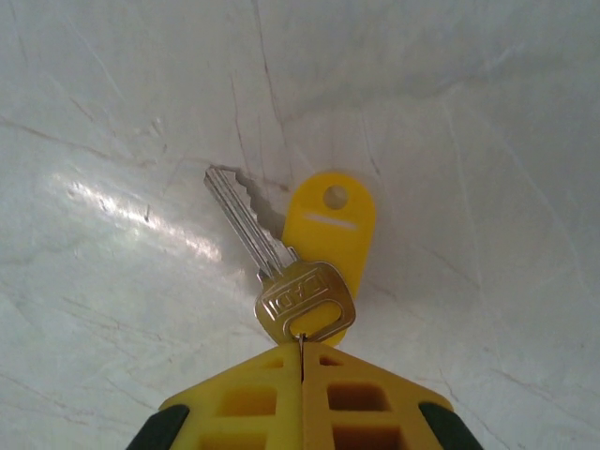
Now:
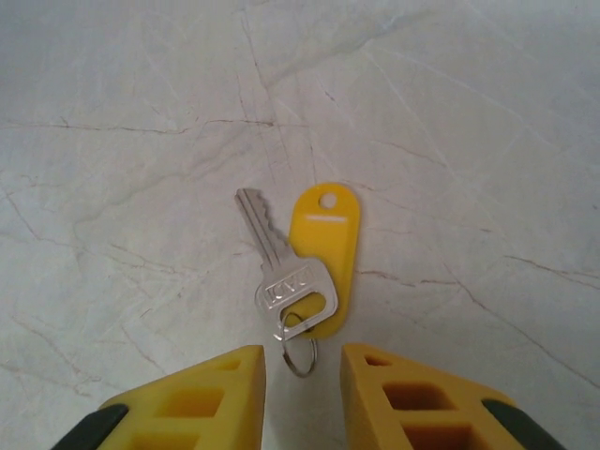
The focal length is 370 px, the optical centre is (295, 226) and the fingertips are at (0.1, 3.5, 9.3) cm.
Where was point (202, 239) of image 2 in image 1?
[192, 313]
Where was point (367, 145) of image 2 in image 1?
[404, 248]
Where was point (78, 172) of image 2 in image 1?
out of view
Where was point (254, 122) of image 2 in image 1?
[260, 178]
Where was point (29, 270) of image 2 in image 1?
out of view
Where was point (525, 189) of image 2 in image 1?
[537, 323]
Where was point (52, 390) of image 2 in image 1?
[38, 416]
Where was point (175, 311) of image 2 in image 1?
[168, 372]
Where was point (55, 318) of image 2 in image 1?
[13, 362]
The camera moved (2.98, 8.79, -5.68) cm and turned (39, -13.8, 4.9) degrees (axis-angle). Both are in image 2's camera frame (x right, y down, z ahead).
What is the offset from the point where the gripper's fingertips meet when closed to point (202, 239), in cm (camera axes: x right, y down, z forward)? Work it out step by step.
Same point in image 1: (192, 313)
Lens distortion: small
Without the rotation = (192, 313) rotated by (-39, 13.8, -4.9) degrees = (283, 699)
Parallax in y = 699 − 239 = 460 px
Pixels from centre = 699 − 226 = 473 px
Depth = (focal length × move down − pixels from centre × move ahead) ÷ parallax = (370 × 8.79 − 473 × (-5.68)) ÷ 460 = (3252.3 − (-2686.64)) ÷ 460 = 5938.94 ÷ 460 = 12.9 cm
Right of the camera = (x − centre x) × depth ÷ focal length = (202 − 295) × 12.9 ÷ 370 = -3.2 cm
Down from the camera = (y − centre y) × depth ÷ focal length = (239 − 226) × 12.9 ÷ 370 = 0.5 cm
Offset = (right, down, depth) − fingertips = (-3.2, 0.5, 12.9) − (0.1, 3.5, 9.3) = (-3.3, -3.0, 3.6) cm
Between the fingers? no
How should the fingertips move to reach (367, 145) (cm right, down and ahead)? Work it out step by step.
Same point in image 1: (404, 248)
Lens distortion: small
Without the rotation = (404, 248) rotated by (-39, 13.8, -4.9) degrees = (596, 571)
Parallax in y = 571 − 145 = 426 px
Pixels from centre = 571 − 226 = 345 px
Depth = (focal length × move down − pixels from centre × move ahead) ÷ parallax = (370 × 8.79 − 345 × (-5.68)) ÷ 426 = (3252.3 − (-1959.6)) ÷ 426 = 5211.9 ÷ 426 = 12.2 cm
Right of the camera = (x − centre x) × depth ÷ focal length = (367 − 295) × 12.2 ÷ 370 = 2.4 cm
Down from the camera = (y − centre y) × depth ÷ focal length = (145 − 226) × 12.2 ÷ 370 = -2.7 cm
Offset = (right, down, depth) − fingertips = (2.4, -2.7, 12.2) − (0.1, 3.5, 9.3) = (2.3, -6.2, 2.9) cm
Between the fingers? no
